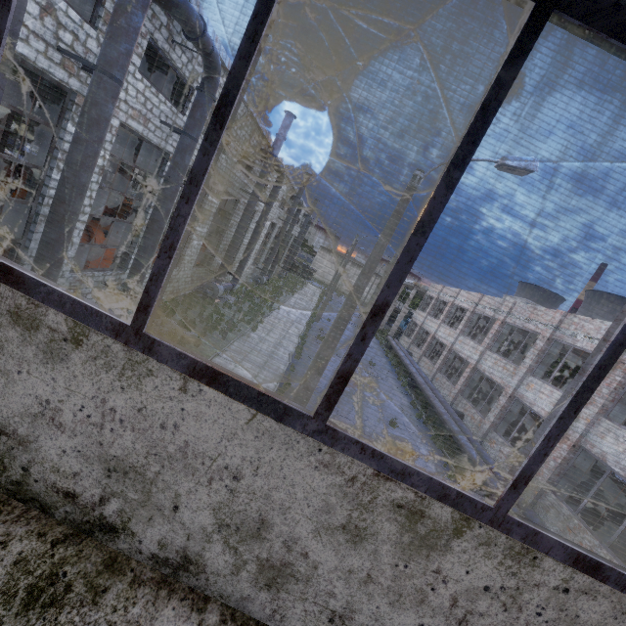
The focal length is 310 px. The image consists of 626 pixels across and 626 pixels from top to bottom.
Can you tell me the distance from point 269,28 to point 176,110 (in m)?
13.3

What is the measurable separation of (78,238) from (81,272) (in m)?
1.55

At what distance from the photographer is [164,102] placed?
10734 mm

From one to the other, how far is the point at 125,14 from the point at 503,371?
21367 millimetres

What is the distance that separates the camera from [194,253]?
18.5 metres

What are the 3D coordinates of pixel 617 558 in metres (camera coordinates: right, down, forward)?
(9.20, 7.43, 9.45)

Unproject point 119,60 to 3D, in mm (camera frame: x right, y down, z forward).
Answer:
(-4412, -5775, 7148)

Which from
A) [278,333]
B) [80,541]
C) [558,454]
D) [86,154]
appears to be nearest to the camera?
[80,541]

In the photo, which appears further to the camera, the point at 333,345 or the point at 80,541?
the point at 333,345

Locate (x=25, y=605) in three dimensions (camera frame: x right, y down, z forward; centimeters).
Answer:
(-90, 92, 99)

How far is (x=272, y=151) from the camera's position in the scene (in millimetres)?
19875

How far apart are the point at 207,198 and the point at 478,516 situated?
60.1 feet

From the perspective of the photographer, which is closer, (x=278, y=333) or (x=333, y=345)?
(x=333, y=345)

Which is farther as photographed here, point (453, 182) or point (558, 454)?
point (558, 454)

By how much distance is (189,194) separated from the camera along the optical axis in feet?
3.29

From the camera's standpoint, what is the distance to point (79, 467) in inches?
46.8

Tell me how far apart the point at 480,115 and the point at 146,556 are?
1937 millimetres

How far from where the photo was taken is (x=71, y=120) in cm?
806

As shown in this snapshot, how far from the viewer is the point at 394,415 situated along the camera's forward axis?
17.5 metres

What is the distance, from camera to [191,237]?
1728 centimetres

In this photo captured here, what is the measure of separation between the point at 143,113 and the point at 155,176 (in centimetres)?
253

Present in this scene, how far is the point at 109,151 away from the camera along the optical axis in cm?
955

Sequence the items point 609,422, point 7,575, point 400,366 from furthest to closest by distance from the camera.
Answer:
point 400,366 > point 609,422 > point 7,575
